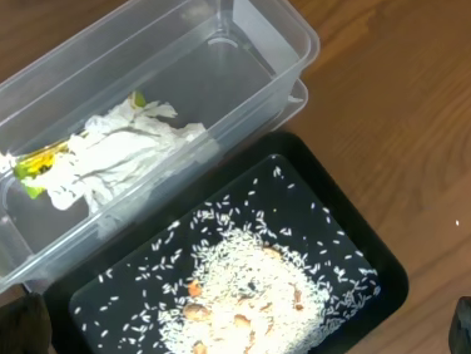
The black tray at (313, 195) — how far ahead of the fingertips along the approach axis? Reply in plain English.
Along the tool axis, the black tray at (313, 195) sits beyond the tool tip by 0.289m.
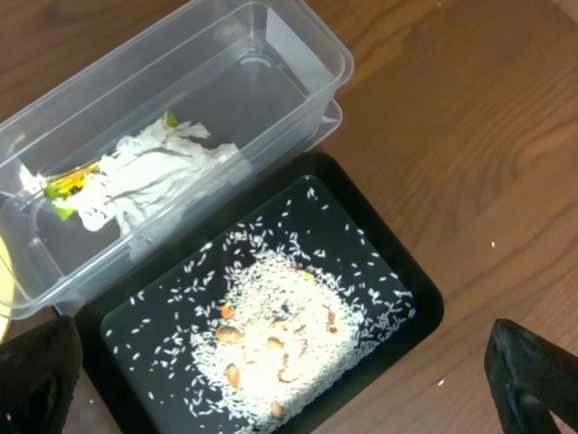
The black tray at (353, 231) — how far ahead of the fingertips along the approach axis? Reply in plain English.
Along the tool axis, the black tray at (353, 231) sits beyond the tool tip by 0.280m.
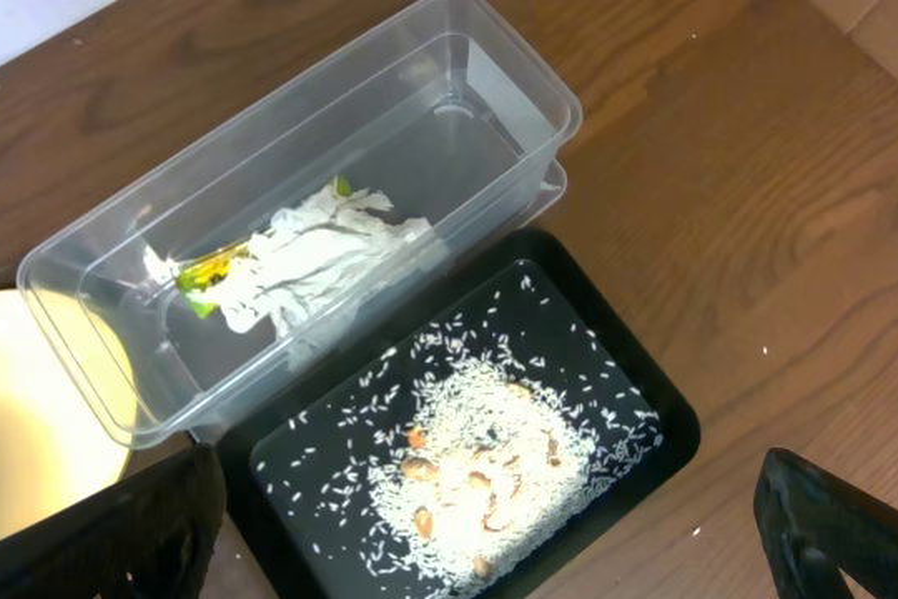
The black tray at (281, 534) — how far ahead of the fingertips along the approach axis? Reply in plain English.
Along the tool axis, the black tray at (281, 534) sits beyond the tool tip by 0.188m.
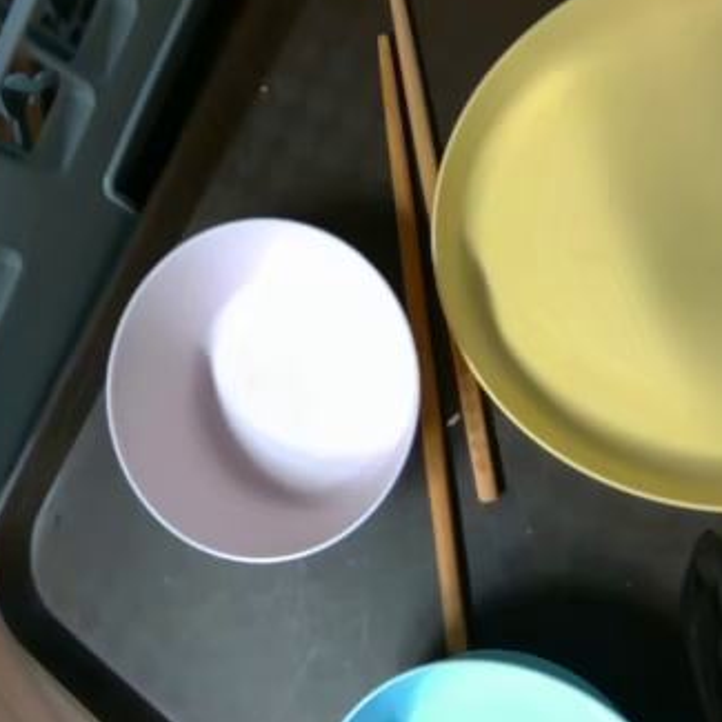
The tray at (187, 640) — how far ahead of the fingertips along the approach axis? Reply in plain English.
Along the tool axis, the tray at (187, 640) sits beyond the tool tip by 0.148m.
